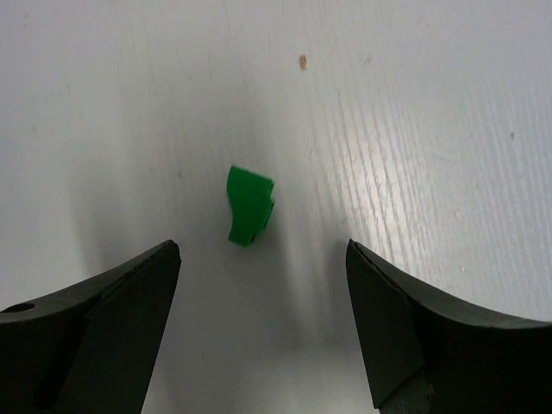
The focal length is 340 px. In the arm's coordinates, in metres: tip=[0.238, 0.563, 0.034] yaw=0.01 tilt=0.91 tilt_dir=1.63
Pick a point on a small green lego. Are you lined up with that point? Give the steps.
Small green lego: pixel (247, 189)
Spot straight below the gripper: (264, 247)
Gap right in the picture ≈ -0.007 m
Gap up in the picture ≈ 0.026 m
Picture right, in the arm's axes = (cos(yaw), sin(yaw)) = (cos(0.01), sin(0.01)) = (1.000, 0.010)
Picture up, in the arm's axes = (-sin(yaw), cos(yaw)) = (-0.010, 1.000)
Move = gap right × picture right + gap up × picture up = -0.007 × (1.000, 0.010) + 0.026 × (-0.010, 1.000) = (-0.007, 0.026) m
Goal = tip + move = (0.238, 0.563) + (-0.007, 0.026) = (0.231, 0.589) m
Distance to move = √((-0.007)² + 0.026²) = 0.027 m
Lined up (within 0.02 m)? 0.027 ≥ 0.02, so no
